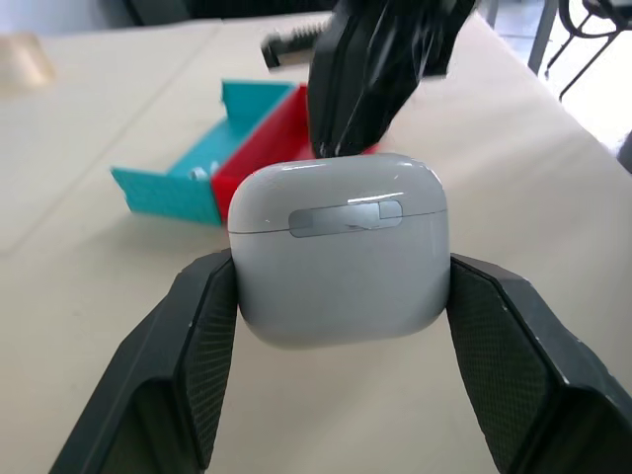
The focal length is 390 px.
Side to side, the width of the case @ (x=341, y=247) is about 5 cm.
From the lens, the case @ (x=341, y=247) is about 9 cm away.
